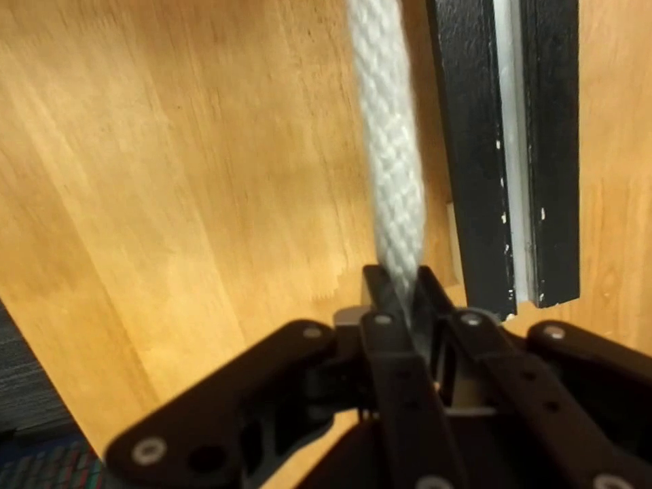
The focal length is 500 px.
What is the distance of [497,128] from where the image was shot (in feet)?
0.84

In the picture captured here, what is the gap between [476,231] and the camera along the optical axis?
28.4 cm

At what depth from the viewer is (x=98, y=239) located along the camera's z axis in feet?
1.04

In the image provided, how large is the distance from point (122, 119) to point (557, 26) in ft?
0.77

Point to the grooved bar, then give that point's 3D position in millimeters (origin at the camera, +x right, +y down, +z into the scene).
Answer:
(475, 170), at (79, -39, 267)

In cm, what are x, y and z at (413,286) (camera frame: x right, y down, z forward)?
(2.8, 1.3, 15.9)

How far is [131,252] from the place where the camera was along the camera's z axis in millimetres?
323

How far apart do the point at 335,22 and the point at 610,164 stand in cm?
20.9

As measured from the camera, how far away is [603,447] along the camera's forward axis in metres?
0.08

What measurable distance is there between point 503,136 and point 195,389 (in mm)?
217

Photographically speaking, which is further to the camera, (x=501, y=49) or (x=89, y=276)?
(x=89, y=276)

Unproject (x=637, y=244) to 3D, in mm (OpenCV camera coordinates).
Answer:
(230, 0, 376)

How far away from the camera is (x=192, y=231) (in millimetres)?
322

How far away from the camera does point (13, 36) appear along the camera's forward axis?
259 millimetres

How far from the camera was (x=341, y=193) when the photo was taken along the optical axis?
32.5cm

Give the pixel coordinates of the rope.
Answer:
[389,129]

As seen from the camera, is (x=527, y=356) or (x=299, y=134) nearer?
(x=527, y=356)

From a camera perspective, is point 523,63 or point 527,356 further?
point 523,63

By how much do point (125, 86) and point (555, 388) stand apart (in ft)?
0.88
